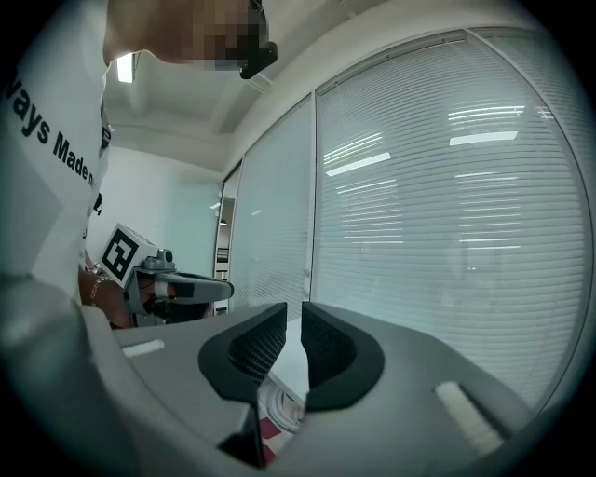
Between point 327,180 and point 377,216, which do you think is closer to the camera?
point 377,216

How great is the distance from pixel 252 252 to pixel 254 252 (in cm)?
3.5

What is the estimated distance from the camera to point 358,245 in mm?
517

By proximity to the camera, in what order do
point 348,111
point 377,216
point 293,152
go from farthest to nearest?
point 293,152 → point 348,111 → point 377,216

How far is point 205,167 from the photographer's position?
7.703 feet

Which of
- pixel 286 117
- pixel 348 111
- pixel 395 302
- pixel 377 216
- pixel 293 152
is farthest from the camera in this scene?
pixel 286 117

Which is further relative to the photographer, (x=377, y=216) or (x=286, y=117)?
(x=286, y=117)

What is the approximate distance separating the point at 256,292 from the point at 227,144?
317.5cm

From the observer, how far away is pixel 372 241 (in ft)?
1.571

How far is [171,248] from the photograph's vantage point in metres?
1.956

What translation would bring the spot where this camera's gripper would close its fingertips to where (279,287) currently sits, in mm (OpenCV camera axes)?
(-103, 263, 719)

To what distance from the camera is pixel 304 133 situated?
826 millimetres

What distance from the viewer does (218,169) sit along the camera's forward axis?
8.233 feet

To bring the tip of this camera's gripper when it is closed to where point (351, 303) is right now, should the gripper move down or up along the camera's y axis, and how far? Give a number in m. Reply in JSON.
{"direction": "down", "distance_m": 0.211}

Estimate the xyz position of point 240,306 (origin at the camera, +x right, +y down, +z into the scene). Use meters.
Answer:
(-0.574, 0.709, 1.272)

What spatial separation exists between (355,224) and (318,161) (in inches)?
16.59

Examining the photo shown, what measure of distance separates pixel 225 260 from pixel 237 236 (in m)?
1.369

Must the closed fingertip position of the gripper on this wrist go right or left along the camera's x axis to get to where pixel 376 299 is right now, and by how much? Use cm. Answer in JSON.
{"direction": "right", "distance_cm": 28.7}

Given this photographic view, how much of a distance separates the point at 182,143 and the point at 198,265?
96.85 inches

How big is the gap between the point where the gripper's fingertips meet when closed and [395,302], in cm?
46.8

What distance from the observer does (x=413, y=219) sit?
1.259 feet

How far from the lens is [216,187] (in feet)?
8.091

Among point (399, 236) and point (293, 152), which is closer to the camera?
point (399, 236)

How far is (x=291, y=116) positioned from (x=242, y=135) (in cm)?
154.6

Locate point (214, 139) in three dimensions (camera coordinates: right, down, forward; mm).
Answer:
(-1807, -2098, 2439)

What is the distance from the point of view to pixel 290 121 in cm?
99.4

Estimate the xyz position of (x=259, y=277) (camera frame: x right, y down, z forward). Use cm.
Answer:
(-29.3, 31.7, 102.8)
